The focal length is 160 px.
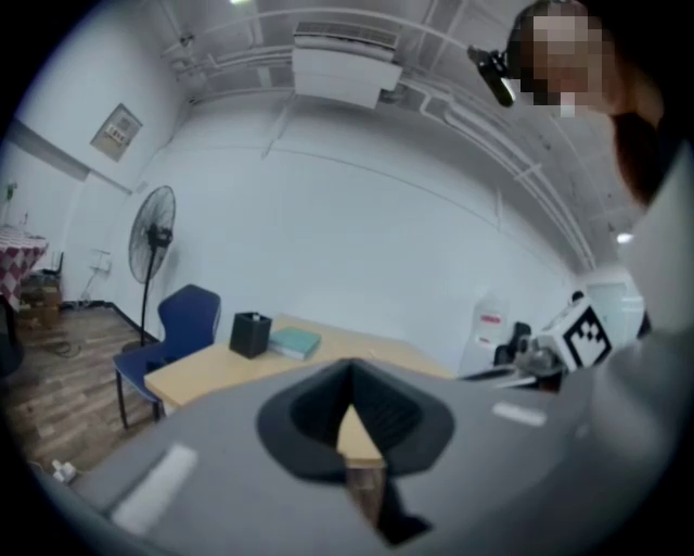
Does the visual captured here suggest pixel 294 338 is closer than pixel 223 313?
Yes

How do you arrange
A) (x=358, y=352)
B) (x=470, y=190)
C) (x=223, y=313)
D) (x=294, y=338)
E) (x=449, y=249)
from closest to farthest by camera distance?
(x=294, y=338) → (x=358, y=352) → (x=223, y=313) → (x=449, y=249) → (x=470, y=190)

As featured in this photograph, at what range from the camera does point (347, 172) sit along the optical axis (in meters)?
1.26

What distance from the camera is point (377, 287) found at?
4.000 ft

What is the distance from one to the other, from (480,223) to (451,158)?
2.854 ft

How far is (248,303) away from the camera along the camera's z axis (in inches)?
43.42

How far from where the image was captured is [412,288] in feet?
4.11

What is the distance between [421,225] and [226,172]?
183.0 centimetres

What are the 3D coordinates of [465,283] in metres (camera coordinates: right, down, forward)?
(1.086, 0.052, 1.321)

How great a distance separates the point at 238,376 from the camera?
308 mm

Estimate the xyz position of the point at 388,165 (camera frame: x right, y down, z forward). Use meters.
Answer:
(0.378, -1.049, 1.322)

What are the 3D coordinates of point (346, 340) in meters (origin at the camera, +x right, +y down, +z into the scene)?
(-0.009, 0.351, 0.888)

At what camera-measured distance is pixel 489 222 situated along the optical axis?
1.42m

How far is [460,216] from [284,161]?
1.72m

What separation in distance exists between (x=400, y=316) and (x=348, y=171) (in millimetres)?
1293

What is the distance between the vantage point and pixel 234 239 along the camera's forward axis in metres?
1.12

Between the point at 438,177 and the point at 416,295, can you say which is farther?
the point at 438,177

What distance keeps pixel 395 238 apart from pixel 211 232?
4.955ft

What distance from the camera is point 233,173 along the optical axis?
114.5cm

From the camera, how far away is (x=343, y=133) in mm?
1337

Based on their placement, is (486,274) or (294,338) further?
(486,274)

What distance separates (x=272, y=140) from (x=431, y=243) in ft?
5.77

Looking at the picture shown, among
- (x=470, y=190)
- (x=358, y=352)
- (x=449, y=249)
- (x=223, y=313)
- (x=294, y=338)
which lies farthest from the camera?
(x=470, y=190)
